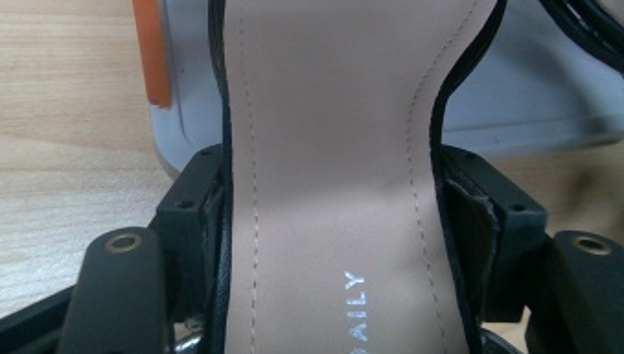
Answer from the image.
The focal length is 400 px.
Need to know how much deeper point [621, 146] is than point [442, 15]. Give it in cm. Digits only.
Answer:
10.9
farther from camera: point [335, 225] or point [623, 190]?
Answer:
point [623, 190]
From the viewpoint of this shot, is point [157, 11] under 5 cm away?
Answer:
no
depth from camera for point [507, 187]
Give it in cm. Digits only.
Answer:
8.2
